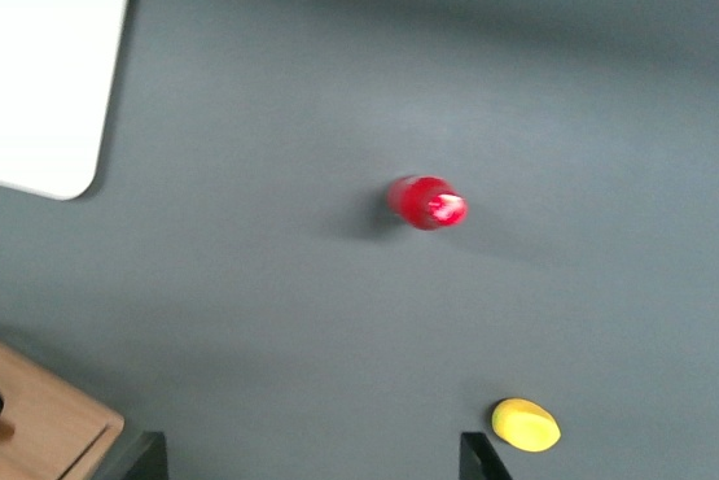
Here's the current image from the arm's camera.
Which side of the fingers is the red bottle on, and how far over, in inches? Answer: 3.3 right
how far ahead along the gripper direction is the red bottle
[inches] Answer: 10.9
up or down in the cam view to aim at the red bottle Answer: up
